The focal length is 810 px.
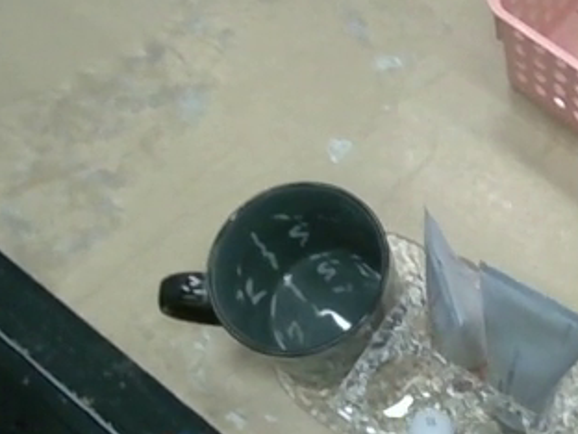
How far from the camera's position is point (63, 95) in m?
0.60

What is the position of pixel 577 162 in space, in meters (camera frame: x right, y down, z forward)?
(0.177, -0.035, 0.476)

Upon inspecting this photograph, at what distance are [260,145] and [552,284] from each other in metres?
0.21

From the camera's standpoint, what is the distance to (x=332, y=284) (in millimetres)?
475

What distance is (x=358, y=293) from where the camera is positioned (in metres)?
0.47

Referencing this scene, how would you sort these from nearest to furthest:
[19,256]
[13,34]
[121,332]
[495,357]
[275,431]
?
[495,357], [275,431], [121,332], [19,256], [13,34]

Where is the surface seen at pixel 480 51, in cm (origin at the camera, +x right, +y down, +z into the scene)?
(12.7, -11.0, 52.6)

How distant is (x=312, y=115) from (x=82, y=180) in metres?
0.16

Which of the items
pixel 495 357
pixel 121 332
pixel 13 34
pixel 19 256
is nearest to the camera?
pixel 495 357

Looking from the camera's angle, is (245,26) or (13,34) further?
(13,34)

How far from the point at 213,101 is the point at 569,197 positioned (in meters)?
0.24

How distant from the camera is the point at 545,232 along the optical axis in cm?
46.4

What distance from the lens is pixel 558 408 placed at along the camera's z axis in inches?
16.48

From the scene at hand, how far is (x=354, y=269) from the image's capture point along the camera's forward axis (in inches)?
18.55

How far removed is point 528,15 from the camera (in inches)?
18.78

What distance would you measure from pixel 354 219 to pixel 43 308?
0.23 metres

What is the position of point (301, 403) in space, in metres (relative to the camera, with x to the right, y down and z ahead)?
(0.008, 0.107, 0.465)

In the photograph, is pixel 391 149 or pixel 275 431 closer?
pixel 275 431

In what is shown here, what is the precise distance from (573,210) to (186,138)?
257mm

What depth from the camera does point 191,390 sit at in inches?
19.17

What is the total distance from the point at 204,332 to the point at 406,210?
0.14m

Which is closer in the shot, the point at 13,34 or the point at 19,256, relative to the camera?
the point at 19,256

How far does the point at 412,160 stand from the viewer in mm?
508
